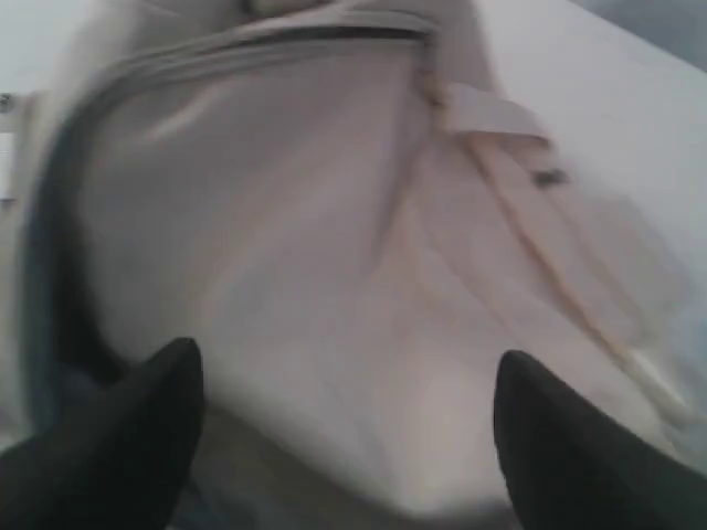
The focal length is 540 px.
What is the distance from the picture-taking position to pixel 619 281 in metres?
0.458

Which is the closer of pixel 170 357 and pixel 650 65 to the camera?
pixel 170 357

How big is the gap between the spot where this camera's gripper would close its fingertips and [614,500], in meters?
0.059

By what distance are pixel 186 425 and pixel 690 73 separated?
2.169 feet

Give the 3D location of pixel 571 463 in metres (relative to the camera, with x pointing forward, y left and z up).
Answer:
(0.085, -0.034, -0.034)

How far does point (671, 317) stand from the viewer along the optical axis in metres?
0.447

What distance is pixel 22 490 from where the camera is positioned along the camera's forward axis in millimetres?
63

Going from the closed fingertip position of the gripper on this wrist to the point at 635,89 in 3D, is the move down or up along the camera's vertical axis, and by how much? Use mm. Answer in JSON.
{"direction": "up", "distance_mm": 190}

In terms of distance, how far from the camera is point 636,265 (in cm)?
46.9

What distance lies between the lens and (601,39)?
1.992ft

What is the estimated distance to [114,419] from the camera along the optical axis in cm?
8.3

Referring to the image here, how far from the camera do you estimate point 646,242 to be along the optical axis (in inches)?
18.98

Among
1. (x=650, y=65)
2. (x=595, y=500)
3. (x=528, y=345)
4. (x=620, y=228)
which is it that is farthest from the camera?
(x=650, y=65)

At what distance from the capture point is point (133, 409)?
3.39 inches

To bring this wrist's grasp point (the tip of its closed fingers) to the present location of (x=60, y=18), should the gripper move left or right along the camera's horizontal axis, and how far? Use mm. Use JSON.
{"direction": "left", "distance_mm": 298}

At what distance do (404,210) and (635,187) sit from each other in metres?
0.251

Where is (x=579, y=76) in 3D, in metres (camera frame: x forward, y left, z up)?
(0.576, -0.238, 0.173)

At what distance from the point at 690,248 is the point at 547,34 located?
0.908 feet

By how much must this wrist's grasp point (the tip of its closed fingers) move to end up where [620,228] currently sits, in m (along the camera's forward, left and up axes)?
(0.366, -0.238, 0.044)

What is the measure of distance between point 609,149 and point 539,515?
0.503 metres

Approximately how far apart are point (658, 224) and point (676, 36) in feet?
0.979

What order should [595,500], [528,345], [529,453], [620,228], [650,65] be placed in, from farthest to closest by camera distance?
[650,65]
[620,228]
[528,345]
[529,453]
[595,500]

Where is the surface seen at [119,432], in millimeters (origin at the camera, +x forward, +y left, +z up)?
(80, 34, -28)

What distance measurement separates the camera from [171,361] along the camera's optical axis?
0.102m

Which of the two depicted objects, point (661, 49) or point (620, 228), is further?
point (661, 49)

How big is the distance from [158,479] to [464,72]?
0.423 meters

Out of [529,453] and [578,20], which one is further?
[578,20]
